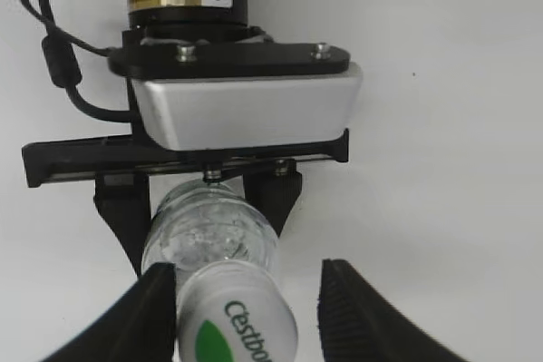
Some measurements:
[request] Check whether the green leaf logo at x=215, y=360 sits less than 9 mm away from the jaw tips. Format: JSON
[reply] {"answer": false}
